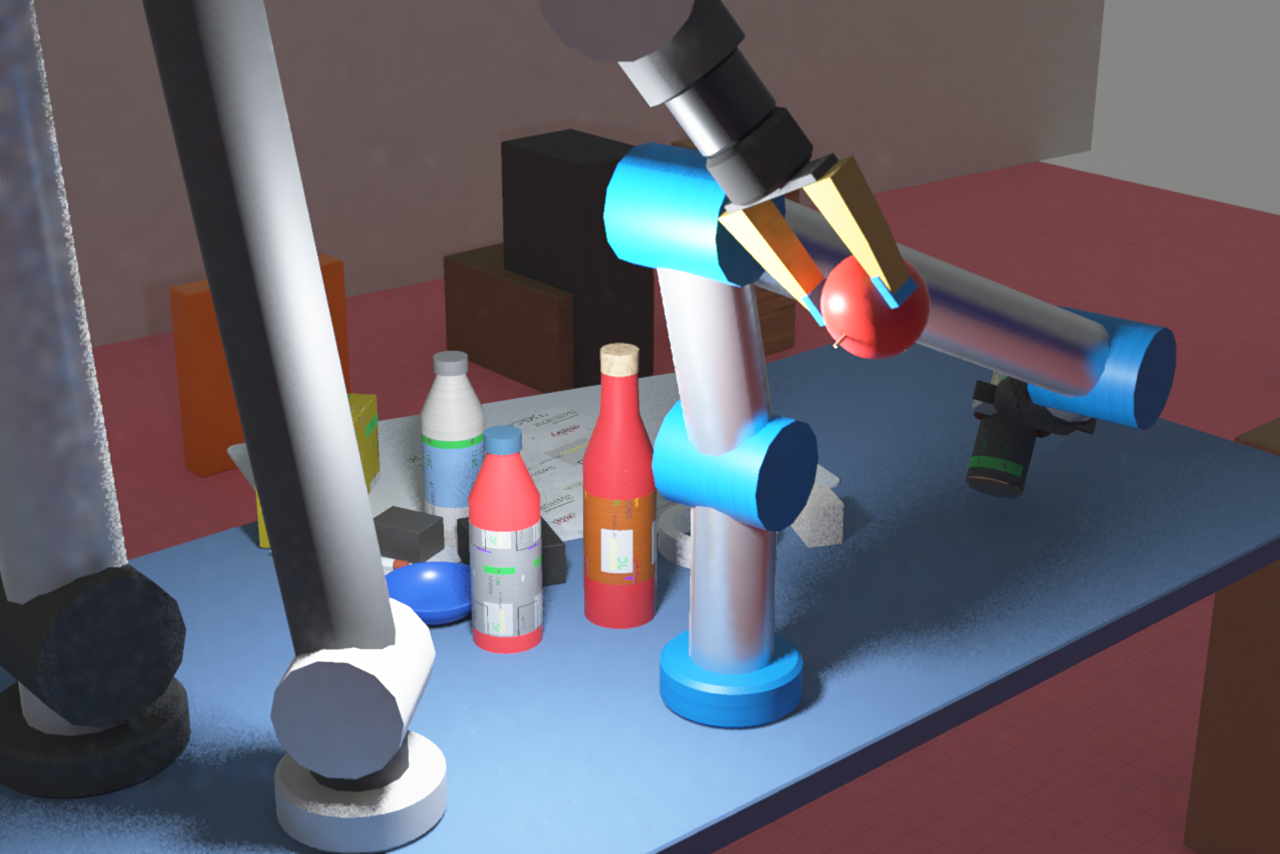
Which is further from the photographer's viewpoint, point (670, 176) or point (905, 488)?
point (905, 488)

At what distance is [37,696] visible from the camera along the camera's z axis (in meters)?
1.28

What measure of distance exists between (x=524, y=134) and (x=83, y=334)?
4.32 m

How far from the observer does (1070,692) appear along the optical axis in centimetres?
324.3

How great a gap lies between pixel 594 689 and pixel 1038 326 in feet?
1.43

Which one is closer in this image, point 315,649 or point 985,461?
point 315,649

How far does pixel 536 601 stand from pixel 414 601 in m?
0.13

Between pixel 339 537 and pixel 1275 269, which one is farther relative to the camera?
pixel 1275 269

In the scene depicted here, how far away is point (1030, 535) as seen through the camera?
1.72m

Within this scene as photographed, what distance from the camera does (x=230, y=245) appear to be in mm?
1124

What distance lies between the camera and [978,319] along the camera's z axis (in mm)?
1380

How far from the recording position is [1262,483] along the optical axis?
6.006 ft

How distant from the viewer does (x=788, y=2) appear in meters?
5.92

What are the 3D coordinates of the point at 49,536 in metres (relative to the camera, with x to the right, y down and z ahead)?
(-0.394, 0.073, 1.263)

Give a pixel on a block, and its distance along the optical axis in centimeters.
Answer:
(821, 518), 168.5 centimeters

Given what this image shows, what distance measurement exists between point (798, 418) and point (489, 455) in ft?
1.95

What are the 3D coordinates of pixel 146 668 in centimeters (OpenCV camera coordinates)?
(-34.3, 16.8, 131.5)

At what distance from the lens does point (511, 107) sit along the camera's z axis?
17.828 ft
